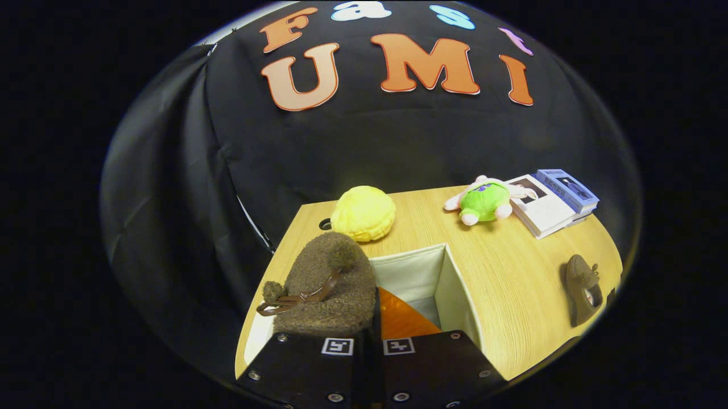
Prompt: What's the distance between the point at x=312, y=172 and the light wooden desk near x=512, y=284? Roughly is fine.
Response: 781 mm

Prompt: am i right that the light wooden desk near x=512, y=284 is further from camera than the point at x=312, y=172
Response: no

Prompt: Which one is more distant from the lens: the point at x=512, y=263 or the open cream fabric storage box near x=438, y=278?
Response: the point at x=512, y=263

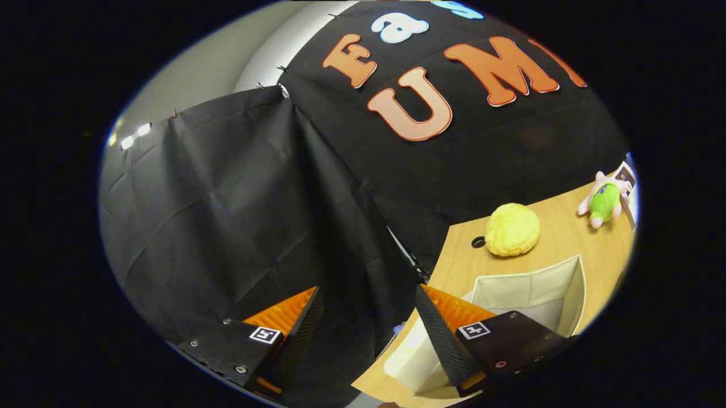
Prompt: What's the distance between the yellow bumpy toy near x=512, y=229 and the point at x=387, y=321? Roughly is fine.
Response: 893 mm

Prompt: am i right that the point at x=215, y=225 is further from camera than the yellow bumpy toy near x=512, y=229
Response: yes

